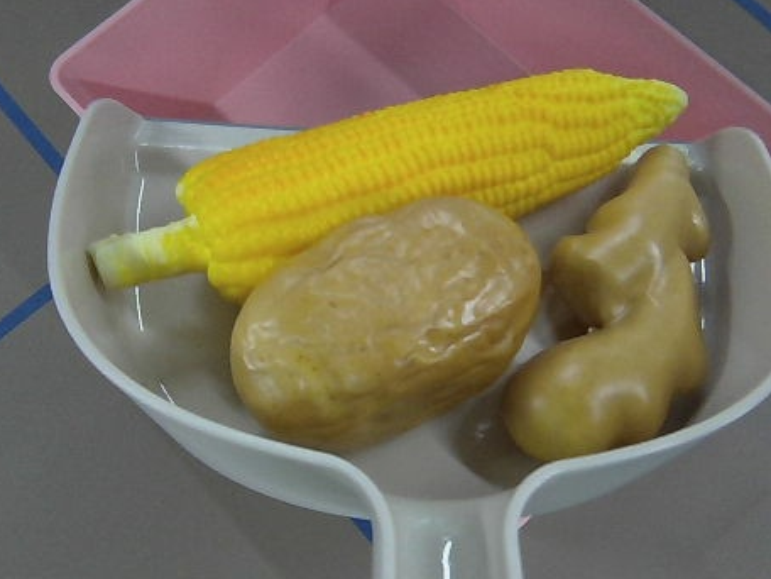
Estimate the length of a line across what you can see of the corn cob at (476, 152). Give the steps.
Physical size ~ 18.6 cm
Edge pixels: (96, 267), (682, 91)
Size in pixels = sqrt((682 - 96)**2 + (267 - 91)**2) = 612 px
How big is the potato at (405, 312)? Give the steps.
Physical size ~ 8.8 cm
Edge pixels: (240, 395), (533, 249)
Size in pixels = sqrt((533 - 240)**2 + (395 - 249)**2) = 327 px
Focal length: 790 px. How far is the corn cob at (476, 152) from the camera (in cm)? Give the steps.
Distance = focal length * physical size / size in pixels = 790 * 18.6 / 612 = 24.0 cm
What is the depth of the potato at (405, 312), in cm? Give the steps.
Distance = focal length * physical size / size in pixels = 790 * 8.8 / 327 = 21.3 cm
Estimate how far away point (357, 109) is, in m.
0.49
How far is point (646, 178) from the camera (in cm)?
23.5
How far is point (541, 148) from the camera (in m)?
0.23
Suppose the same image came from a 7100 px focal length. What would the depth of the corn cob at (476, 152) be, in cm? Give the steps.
Distance = focal length * physical size / size in pixels = 7100 * 18.6 / 612 = 215.8 cm
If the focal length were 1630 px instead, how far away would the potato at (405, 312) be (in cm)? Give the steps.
Distance = focal length * physical size / size in pixels = 1630 * 8.8 / 327 = 43.9 cm
